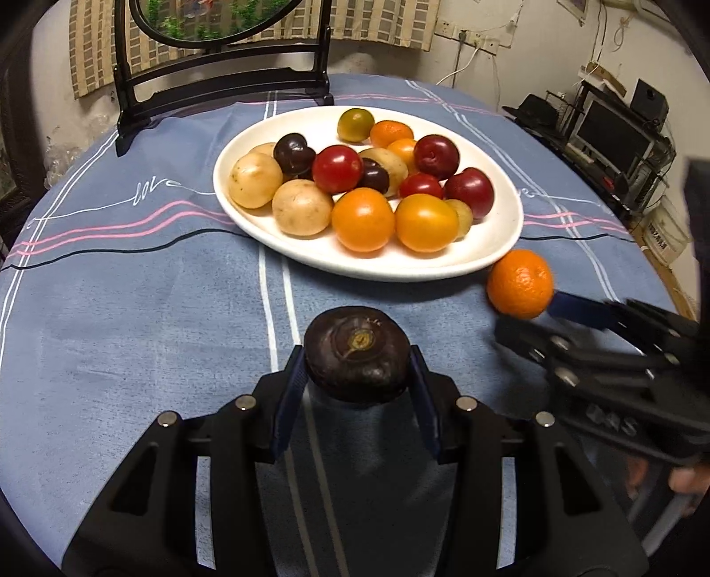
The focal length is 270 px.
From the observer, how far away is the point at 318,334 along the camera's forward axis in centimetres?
11.1

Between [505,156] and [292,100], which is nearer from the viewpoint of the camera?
[505,156]

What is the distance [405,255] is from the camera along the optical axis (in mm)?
174

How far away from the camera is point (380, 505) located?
91 millimetres

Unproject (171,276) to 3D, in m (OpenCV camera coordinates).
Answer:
(-0.119, -0.004, 0.149)

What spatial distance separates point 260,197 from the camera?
16.2cm

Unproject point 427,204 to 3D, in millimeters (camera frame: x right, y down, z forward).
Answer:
(43, -46, 155)

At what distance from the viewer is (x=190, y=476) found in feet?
0.177

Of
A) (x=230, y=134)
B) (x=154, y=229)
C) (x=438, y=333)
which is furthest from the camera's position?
(x=230, y=134)

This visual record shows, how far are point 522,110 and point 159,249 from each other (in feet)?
4.530

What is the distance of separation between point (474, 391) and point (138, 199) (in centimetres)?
30.6

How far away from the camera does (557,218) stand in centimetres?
23.8

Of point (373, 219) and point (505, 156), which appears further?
point (505, 156)

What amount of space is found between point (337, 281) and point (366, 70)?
1091mm

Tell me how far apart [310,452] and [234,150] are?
8.84 inches

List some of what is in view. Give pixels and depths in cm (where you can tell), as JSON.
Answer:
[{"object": "white plate", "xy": [368, 262]}, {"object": "dark brown fruit", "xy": [357, 354], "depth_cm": 10.5}, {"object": "blue tablecloth", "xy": [133, 333], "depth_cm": 12.1}]

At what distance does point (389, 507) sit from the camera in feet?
0.296

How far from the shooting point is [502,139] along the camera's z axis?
354mm
